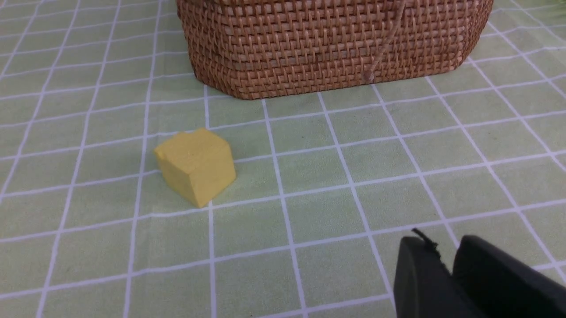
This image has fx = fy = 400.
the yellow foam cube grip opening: 5.0 centimeters
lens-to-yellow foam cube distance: 24.2 centimeters
